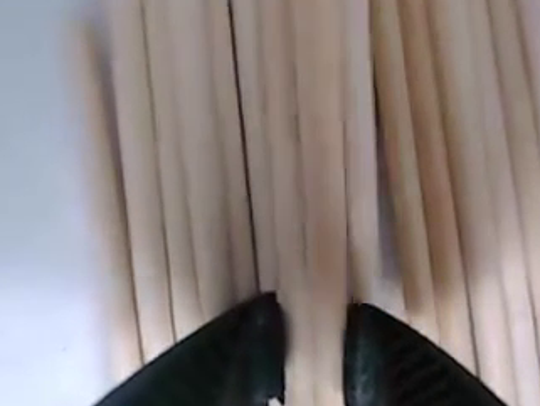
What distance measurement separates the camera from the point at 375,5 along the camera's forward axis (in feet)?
0.375

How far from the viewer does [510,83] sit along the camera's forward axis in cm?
11.7

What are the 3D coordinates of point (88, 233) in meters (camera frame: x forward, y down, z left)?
(0.126, 0.005, 0.029)

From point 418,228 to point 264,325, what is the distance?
30mm

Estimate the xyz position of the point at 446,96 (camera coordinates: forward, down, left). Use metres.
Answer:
(0.117, -0.017, -0.028)

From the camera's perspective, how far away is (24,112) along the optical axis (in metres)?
0.120

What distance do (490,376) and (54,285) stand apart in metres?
0.076

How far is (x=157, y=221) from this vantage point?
12.4cm

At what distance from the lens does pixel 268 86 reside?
0.383 ft

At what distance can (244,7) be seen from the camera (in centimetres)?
11.4

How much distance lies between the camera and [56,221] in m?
0.125

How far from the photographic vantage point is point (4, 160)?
12.2 cm

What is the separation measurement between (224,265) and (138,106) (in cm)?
2.9

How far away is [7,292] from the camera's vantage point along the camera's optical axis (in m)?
0.129

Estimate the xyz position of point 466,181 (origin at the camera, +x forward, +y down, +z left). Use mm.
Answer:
(121, -4, -32)

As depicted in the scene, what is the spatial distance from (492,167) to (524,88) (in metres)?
0.014

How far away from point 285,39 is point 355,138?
19 millimetres

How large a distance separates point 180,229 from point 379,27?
0.045 metres
